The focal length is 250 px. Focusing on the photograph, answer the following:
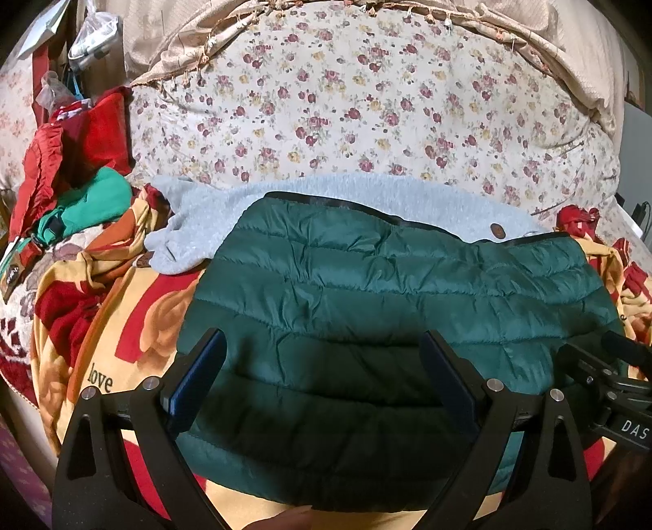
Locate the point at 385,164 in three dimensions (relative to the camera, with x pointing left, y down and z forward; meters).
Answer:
(-0.118, -0.195, 0.439)

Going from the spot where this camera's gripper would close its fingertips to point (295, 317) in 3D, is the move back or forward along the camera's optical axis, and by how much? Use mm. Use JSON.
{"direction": "forward", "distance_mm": 32}

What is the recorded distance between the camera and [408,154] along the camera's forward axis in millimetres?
431

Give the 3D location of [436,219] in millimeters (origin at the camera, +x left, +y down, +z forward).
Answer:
(-196, -82, 398)

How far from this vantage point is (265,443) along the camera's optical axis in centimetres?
10.5

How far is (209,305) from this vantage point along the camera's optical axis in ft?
0.54

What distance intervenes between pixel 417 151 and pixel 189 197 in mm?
451

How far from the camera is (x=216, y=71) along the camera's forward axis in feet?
1.38

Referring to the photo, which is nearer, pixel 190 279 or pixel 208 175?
pixel 190 279

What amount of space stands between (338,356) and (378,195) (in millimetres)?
336

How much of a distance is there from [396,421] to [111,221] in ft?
1.79

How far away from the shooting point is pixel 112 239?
34.0 cm

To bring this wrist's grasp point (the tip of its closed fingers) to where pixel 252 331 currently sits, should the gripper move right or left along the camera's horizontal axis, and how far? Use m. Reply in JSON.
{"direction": "left", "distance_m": 0.045}

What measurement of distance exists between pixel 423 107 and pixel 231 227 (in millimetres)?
432

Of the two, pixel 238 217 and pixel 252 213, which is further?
pixel 238 217

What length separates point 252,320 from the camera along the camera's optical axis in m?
0.16

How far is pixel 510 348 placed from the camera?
124mm

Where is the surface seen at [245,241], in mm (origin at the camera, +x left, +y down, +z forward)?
(68, -23, 211)

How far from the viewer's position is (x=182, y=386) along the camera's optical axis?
0.07 meters

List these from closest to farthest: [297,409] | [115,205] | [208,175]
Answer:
[297,409]
[115,205]
[208,175]

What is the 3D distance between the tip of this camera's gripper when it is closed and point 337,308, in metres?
0.04

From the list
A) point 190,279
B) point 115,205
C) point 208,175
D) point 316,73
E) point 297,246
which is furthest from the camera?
point 208,175

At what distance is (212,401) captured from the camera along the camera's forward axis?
11.9cm

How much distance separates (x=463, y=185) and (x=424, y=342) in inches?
17.36

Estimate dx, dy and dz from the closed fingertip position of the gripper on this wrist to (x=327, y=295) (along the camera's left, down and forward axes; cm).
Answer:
(-0.3, -1.5, 4.7)

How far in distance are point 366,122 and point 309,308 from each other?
1.369 feet

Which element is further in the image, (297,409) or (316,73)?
(316,73)
